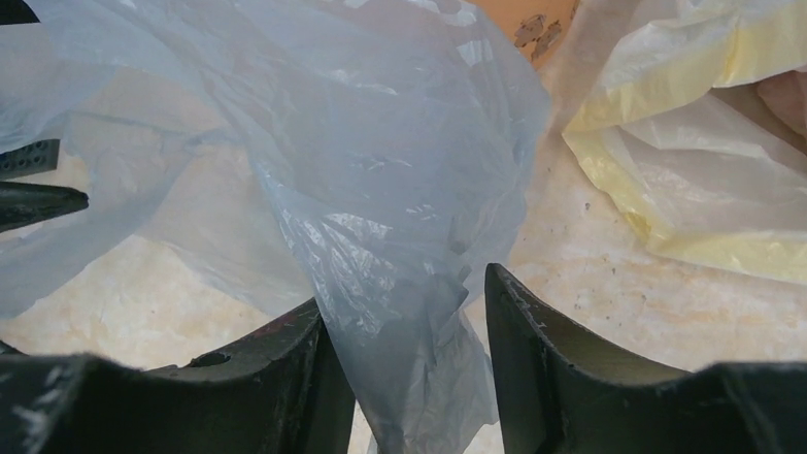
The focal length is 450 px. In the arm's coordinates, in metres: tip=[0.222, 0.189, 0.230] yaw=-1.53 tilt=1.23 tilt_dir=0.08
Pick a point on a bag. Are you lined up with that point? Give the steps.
Bag: at (727, 203)
Spot straight below the gripper: (465, 330)
Gap right in the picture ~ 0.210 m
Gap up in the picture ~ 0.093 m
Picture right, in the arm's axes = (cos(yaw), sin(yaw)) = (cos(-1.53), sin(-1.53)) = (0.041, -0.999)
Picture up, in the arm's axes = (-sin(yaw), cos(yaw)) = (0.999, 0.041)
Move = gap right * picture right + gap up * picture up = 0.210 * (0.041, -0.999) + 0.093 * (0.999, 0.041) = (0.102, -0.206) m
New position = tip + move = (0.222, 0.189) + (0.102, -0.206) = (0.324, -0.017) m
Distance to move = sqrt(0.102**2 + (-0.206)**2) = 0.230 m
Lined up (within 0.02 m)? 0.230 >= 0.02, so no
